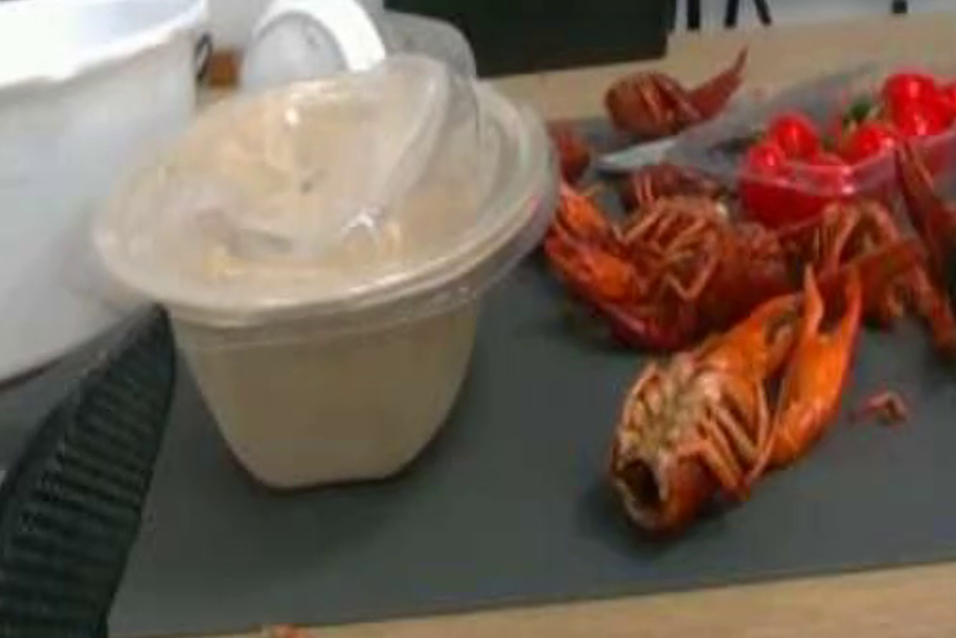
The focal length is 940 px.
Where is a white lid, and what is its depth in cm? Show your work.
Position in the image: (315, 33)
Opposite edges: (247, 44), (372, 19)
Apparent size = √((372 − 247)² + (44 − 19)²) = 127 px
Physical size ≈ 6.5 cm
Distance from the camera = focal length × physical size / apparent size = 940 × 6.5 / 127 = 48.1 cm
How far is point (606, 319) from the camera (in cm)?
33.7
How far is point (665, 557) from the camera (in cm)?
24.4
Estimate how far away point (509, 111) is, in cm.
33.8
